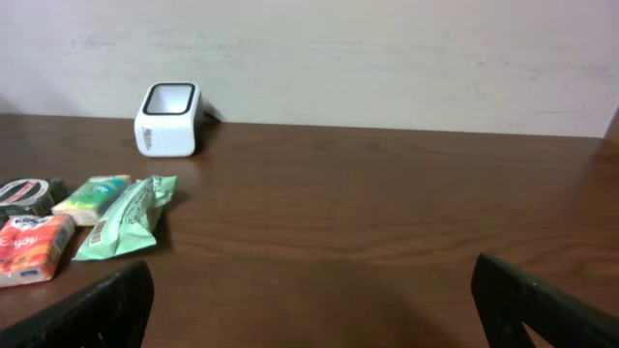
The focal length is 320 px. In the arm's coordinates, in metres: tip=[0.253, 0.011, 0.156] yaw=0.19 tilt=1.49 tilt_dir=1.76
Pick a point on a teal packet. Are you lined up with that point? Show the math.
Teal packet: at (121, 233)
Where the gripper would land, going straight down: below the image
Offset right in the image: about -0.176 m
Offset up in the image: about 0.165 m
Image right, in the arm's axes = (cos(yaw), sin(yaw)) = (cos(0.19), sin(0.19)) = (0.982, 0.189)
Image up, in the arm's axes = (-sin(yaw), cos(yaw)) = (-0.189, 0.982)
Move = offset right * image right + offset up * image up = -0.176 * (0.982, 0.189) + 0.165 * (-0.189, 0.982) = (-0.204, 0.129) m
Goal = tip + move = (0.253, 0.011) + (-0.204, 0.129) = (0.049, 0.140) m
Distance to move = sqrt((-0.204)^2 + 0.129^2) = 0.241 m
Lined up (within 0.02 m)? 0.241 >= 0.02, so no
